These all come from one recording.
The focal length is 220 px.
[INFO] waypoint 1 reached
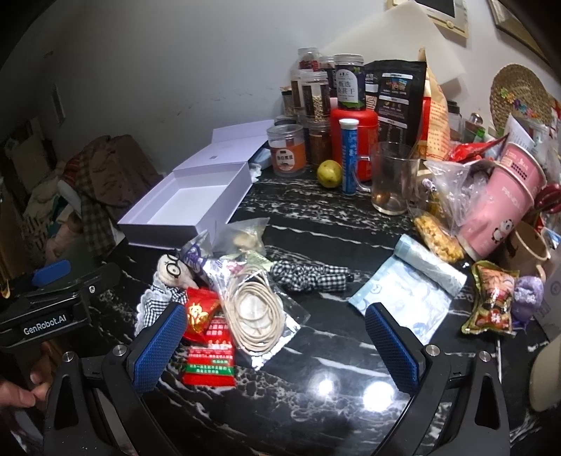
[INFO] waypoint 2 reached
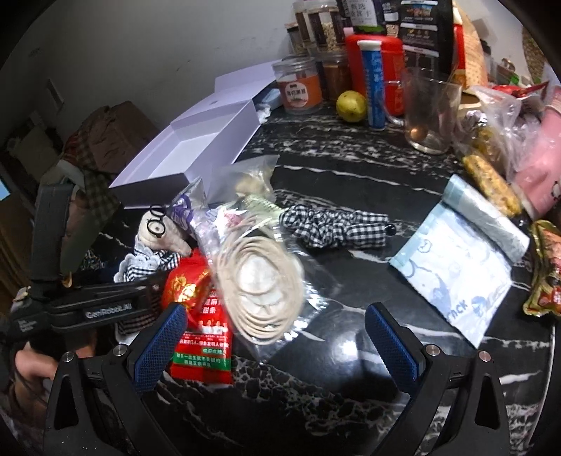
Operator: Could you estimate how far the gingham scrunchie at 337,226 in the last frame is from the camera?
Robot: Estimated at 17.2 centimetres.
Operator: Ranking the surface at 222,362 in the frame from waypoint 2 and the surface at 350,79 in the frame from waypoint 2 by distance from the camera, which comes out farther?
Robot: The surface at 350,79 in the frame from waypoint 2, I'd say.
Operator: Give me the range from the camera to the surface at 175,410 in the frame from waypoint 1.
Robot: 15.9 centimetres or so.
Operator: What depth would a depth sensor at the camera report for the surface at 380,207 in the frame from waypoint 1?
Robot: It's roughly 34.4 centimetres from the lens.
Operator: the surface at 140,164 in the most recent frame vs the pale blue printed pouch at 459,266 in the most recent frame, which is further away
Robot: I'd go with the surface at 140,164 in the most recent frame.
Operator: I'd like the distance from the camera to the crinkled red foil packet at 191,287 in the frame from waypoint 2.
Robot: 15.8 centimetres from the camera.
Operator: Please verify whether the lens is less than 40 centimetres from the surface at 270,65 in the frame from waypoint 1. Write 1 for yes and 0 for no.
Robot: 0
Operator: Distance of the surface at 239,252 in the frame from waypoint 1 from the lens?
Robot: Approximately 32.4 centimetres.
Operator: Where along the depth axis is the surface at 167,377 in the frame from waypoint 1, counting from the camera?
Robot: About 18.9 centimetres.
